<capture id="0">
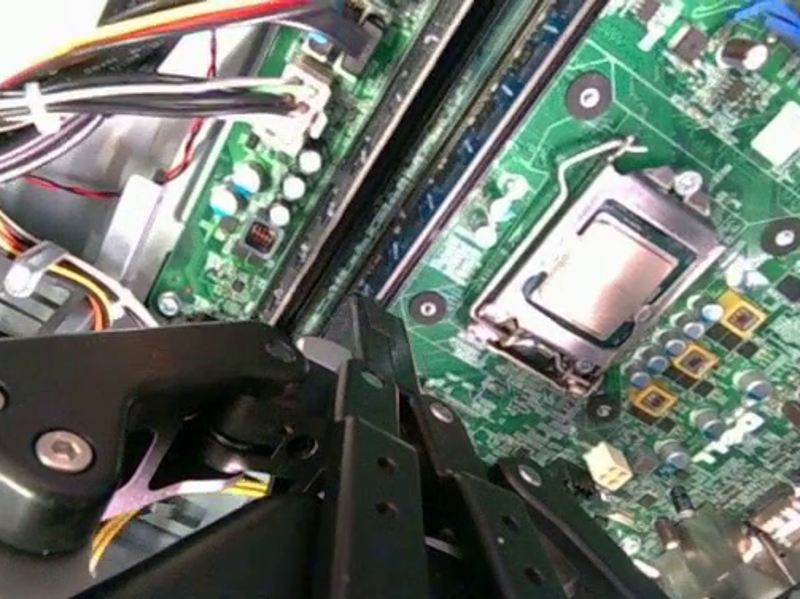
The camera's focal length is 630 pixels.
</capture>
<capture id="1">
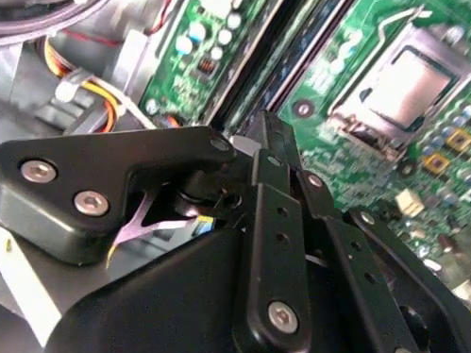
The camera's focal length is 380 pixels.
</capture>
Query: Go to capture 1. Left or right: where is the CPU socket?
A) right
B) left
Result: A) right
